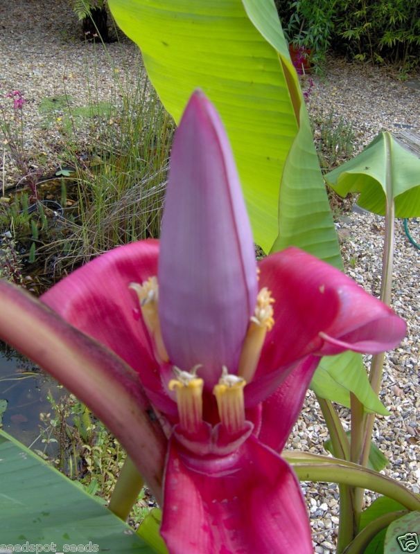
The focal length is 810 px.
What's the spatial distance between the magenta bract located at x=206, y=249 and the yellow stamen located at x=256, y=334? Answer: 2.0 inches
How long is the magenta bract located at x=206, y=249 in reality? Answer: 5.0 inches
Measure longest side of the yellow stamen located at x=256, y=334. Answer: 1.7 inches
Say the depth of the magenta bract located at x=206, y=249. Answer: 13.7 inches
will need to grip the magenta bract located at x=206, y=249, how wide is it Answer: 1.6 inches
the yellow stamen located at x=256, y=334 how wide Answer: 0.3 inches
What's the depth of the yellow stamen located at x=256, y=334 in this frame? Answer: 14.6 inches
